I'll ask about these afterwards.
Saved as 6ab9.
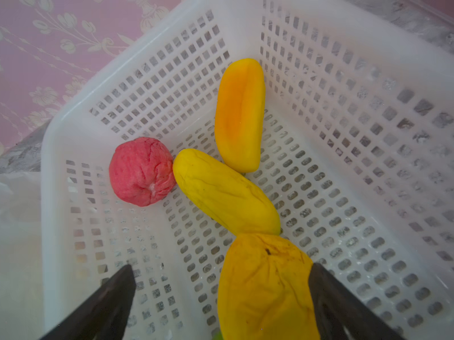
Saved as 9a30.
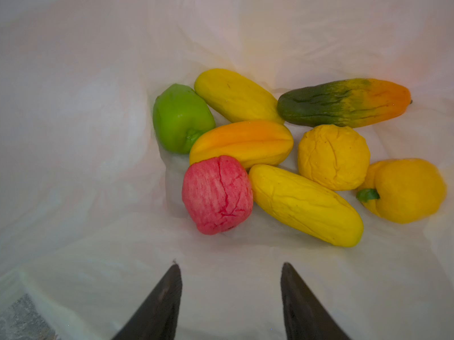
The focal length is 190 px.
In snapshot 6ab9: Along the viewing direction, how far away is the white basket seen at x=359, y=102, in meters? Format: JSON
{"value_m": 0.14}
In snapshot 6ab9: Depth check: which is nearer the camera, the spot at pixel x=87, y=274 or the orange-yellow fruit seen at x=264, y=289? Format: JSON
{"value": "orange-yellow fruit seen at x=264, y=289"}
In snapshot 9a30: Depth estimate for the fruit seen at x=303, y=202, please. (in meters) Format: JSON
{"value_m": 0.18}
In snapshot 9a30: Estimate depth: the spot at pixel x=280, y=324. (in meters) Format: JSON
{"value_m": 0.17}
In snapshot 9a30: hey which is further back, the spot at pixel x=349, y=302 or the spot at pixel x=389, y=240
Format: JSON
{"value": "spot at pixel x=389, y=240"}
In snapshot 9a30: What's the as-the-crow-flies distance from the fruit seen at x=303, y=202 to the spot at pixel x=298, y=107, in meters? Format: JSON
{"value_m": 0.10}
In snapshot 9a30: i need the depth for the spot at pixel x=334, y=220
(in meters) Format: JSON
{"value_m": 0.17}
